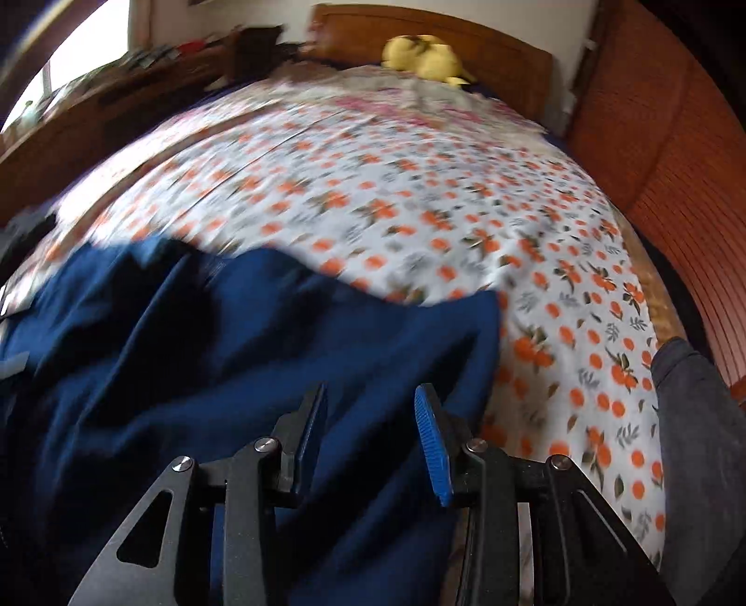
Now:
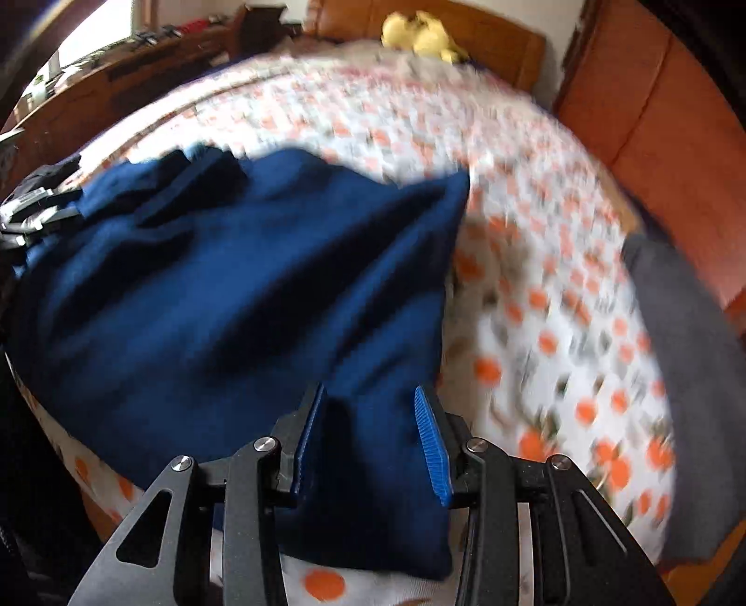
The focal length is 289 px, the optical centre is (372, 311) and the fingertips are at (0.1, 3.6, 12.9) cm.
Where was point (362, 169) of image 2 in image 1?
[361, 278]
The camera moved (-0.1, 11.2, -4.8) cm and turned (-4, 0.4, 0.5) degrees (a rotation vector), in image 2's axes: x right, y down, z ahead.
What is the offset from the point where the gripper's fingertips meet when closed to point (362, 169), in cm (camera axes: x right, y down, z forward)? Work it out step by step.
Match in image 1: (361, 278)
Lens distortion: too large to triangulate
Estimated depth ~ 30.5 cm
Right of the camera ~ -1.1 cm
Down from the camera ~ -16.4 cm
From the fingertips = (right, down, depth) - fingertips = (-1.1, -16.4, 30.5) - (0.1, 3.6, 12.9) = (-1.2, -20.0, 17.6) cm
Would closing now pinch that exact spot? no
